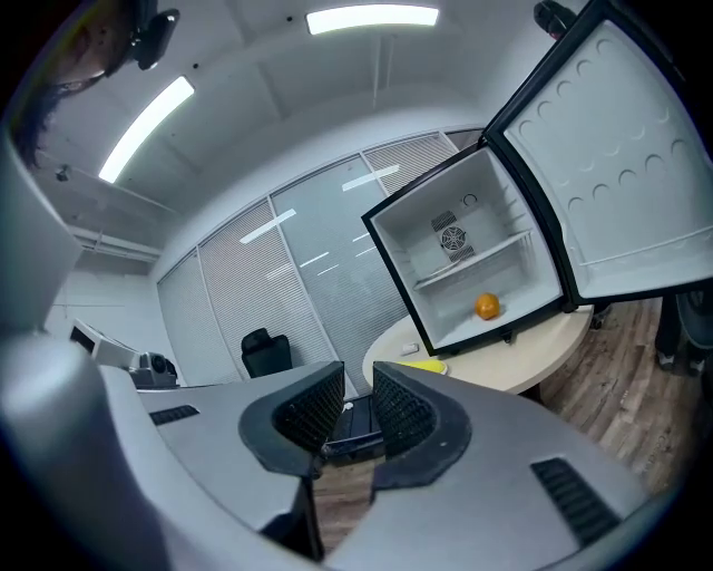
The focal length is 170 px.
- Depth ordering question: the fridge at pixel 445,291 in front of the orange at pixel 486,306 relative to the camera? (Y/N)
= N
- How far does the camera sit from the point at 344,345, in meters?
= 1.456
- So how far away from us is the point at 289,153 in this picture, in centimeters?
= 164.1
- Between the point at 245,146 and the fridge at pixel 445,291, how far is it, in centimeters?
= 288.1
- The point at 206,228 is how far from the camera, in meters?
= 1.647
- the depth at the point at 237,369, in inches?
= 58.7
